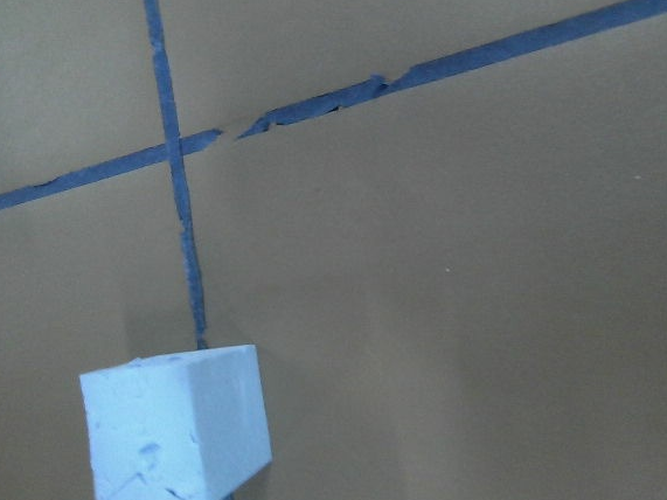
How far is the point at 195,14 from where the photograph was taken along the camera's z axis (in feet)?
1.00

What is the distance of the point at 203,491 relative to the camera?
226 mm

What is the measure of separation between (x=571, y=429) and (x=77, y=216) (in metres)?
0.29

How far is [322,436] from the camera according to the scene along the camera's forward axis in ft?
0.90

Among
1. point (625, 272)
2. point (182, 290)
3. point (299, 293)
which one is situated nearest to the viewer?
point (625, 272)

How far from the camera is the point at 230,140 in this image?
29.6 centimetres

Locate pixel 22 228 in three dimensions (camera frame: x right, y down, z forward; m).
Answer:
(-0.198, -0.014, 0.348)

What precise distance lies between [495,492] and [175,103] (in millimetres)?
261

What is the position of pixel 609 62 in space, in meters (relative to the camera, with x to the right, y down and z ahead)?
(0.119, -0.081, 0.230)

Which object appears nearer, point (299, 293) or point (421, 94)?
point (421, 94)

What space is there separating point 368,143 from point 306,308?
0.09m

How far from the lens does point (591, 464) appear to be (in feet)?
0.76

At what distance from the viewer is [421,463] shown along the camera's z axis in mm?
256

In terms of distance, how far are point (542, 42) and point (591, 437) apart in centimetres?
17.5

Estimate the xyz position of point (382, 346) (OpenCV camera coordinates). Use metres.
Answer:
(0.024, 0.047, 0.264)

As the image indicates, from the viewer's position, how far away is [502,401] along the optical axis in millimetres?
244

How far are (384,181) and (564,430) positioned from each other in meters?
0.14

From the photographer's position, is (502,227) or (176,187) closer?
(502,227)

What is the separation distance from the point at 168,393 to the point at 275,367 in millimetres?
65

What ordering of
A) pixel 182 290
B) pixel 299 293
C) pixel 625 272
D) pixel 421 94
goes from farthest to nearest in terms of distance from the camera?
1. pixel 182 290
2. pixel 299 293
3. pixel 421 94
4. pixel 625 272

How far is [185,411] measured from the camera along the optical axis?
231 mm

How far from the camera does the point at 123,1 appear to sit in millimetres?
323
